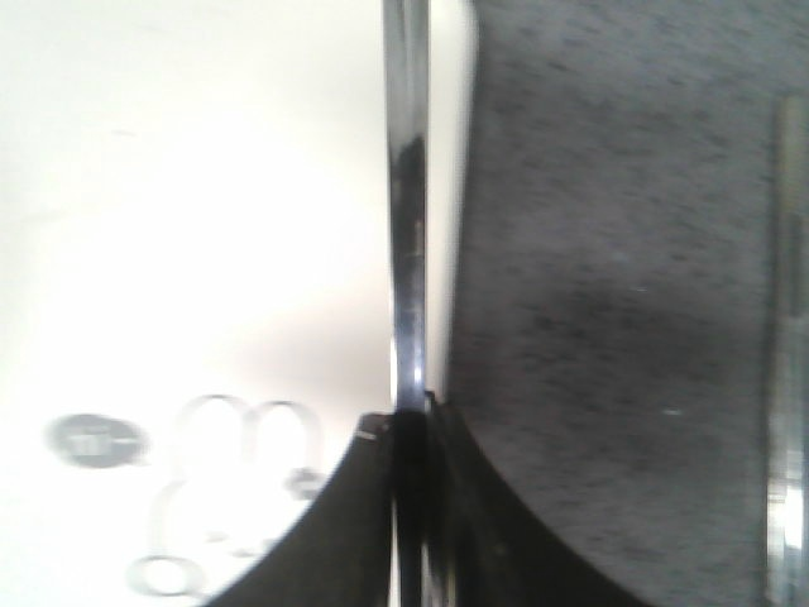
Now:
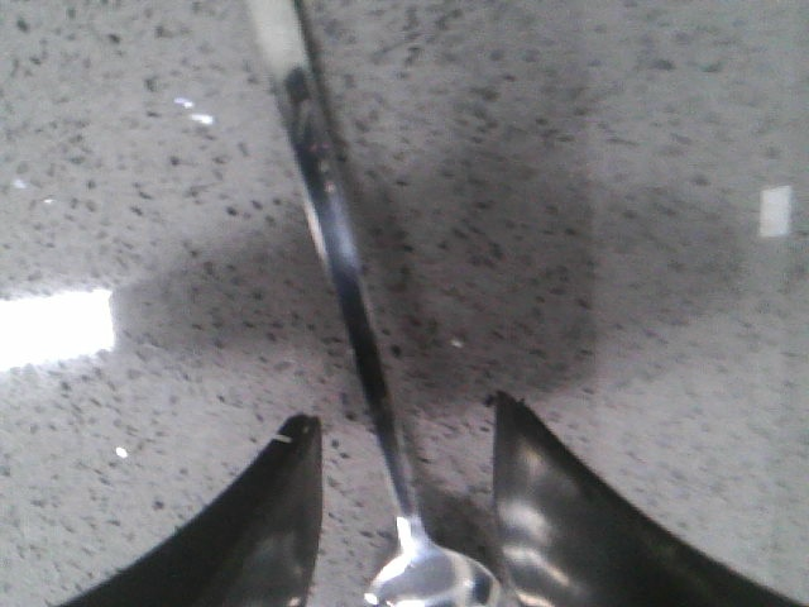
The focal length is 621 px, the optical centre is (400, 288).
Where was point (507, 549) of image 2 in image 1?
on the gripper
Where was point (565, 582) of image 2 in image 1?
on the gripper
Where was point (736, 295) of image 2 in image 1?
out of view
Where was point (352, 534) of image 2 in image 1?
out of view
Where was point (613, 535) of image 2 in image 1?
on the gripper
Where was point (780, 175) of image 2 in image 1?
out of view
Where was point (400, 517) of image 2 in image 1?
out of view
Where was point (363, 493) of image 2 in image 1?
out of view
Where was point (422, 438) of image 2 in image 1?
out of view
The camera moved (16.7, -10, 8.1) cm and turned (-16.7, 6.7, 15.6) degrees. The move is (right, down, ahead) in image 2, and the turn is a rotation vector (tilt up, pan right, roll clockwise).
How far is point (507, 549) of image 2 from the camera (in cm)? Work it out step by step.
In image 1: it moves with the camera, so can't triangulate
Depth ~ 11.0 cm
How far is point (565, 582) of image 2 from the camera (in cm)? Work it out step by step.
In image 1: it moves with the camera, so can't triangulate
Depth ~ 7.7 cm
